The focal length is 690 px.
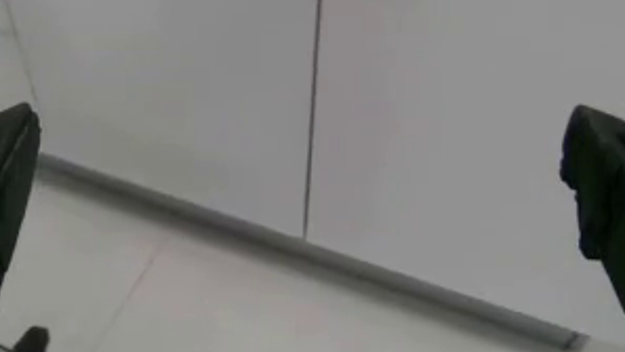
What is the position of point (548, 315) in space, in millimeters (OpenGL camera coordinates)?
(261, -155, -806)

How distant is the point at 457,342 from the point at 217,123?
40.7cm

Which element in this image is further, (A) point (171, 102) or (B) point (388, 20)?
(A) point (171, 102)

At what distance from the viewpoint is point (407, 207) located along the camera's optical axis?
0.77 m

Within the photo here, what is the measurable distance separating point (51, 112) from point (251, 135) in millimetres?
298

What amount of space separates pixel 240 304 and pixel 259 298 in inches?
1.05

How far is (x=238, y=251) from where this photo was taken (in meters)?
0.97

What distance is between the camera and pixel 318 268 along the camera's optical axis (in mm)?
958

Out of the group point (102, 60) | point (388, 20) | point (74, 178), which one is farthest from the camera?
point (74, 178)

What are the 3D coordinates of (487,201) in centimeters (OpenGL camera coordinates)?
(17.5, -2.5, -72.2)

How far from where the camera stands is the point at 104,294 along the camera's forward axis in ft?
3.04

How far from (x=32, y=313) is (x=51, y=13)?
403 millimetres

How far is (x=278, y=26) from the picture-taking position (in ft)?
2.17

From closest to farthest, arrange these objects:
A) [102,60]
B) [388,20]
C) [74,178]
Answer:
[388,20], [102,60], [74,178]

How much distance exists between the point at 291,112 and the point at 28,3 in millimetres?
333

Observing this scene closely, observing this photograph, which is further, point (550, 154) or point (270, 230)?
point (270, 230)

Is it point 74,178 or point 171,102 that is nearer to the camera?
point 171,102

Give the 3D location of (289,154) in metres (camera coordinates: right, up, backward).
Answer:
(-0.028, 0.024, -0.782)

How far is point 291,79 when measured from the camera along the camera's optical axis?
704 mm

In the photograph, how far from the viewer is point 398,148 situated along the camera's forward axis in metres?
0.71

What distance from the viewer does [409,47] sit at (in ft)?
2.06

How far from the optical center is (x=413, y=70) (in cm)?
64.2

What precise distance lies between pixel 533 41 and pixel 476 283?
0.33m
